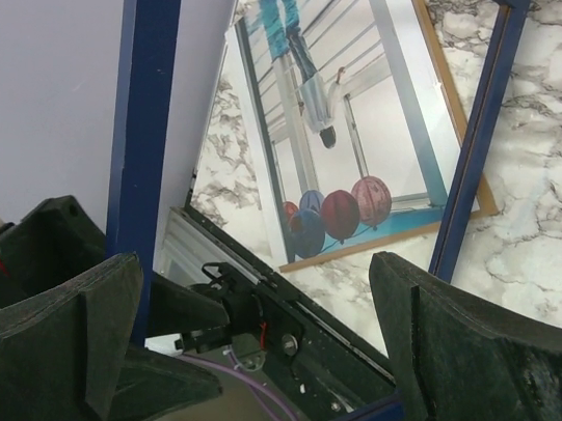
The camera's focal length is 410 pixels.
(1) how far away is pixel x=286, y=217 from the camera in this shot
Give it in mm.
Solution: 586
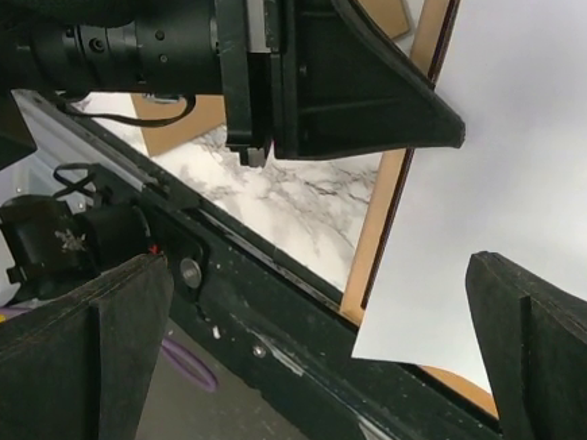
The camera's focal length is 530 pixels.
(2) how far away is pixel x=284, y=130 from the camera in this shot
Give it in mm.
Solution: 223
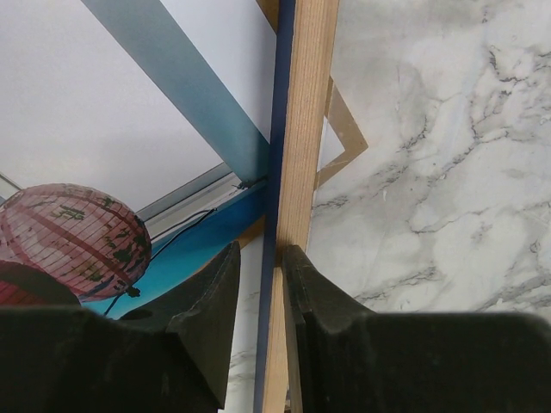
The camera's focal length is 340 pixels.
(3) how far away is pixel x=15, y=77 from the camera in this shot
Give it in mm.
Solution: 110
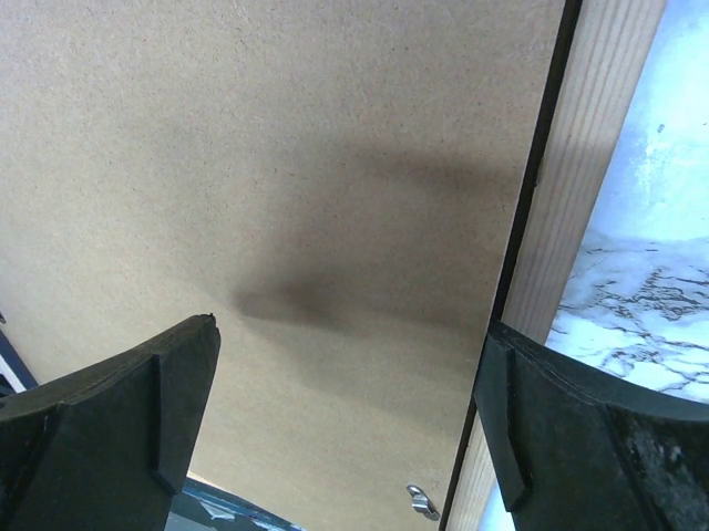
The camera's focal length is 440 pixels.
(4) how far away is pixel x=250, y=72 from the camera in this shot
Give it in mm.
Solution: 120
